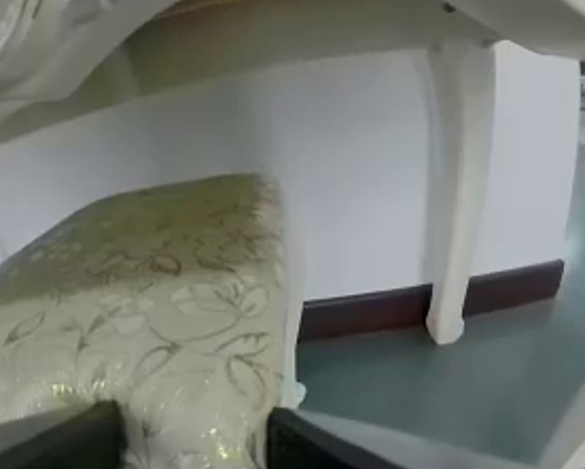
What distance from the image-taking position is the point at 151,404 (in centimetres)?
8.2

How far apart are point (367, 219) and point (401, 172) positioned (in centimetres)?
10.3

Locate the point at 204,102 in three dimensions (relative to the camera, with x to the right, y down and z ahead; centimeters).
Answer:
(-13.2, -21.4, 48.4)

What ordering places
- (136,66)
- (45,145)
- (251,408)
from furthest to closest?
(45,145)
(136,66)
(251,408)

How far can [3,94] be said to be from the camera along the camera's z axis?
0.07 meters

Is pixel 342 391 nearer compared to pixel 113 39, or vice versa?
pixel 113 39

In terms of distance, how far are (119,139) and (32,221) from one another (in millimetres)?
274

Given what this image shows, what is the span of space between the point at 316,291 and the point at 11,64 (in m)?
0.64

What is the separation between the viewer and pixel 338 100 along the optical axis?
0.52 meters

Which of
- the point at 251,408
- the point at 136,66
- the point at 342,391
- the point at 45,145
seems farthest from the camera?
the point at 342,391

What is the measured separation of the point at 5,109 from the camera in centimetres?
8.2

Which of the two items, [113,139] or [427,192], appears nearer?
[113,139]

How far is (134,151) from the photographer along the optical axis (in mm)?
494

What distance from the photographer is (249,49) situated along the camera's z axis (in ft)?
1.21

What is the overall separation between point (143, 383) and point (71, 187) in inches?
22.27

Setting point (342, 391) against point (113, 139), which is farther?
point (342, 391)

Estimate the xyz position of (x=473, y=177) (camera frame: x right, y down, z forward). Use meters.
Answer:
(0.286, -0.088, 0.502)

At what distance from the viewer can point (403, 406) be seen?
0.55 m

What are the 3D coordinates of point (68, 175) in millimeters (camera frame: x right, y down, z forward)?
(-402, -117, 486)

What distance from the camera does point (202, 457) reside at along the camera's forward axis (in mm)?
77

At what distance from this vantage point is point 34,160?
461 mm

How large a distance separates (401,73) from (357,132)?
4.84 inches

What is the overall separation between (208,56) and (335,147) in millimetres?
267
